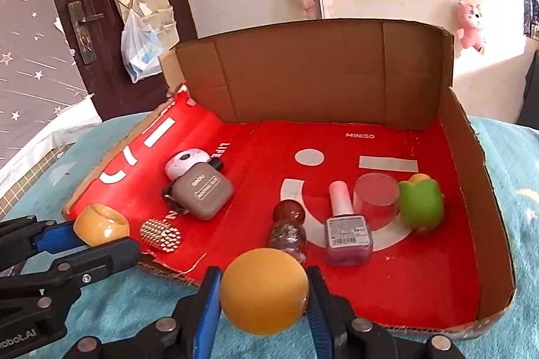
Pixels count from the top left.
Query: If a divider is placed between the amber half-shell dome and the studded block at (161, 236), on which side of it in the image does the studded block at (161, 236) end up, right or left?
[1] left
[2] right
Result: [1]
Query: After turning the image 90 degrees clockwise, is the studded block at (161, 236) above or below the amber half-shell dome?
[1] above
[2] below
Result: [1]
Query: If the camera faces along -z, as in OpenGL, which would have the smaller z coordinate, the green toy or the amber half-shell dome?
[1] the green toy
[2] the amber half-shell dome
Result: [1]
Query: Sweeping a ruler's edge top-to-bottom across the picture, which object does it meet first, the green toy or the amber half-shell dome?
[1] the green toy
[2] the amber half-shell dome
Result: [1]
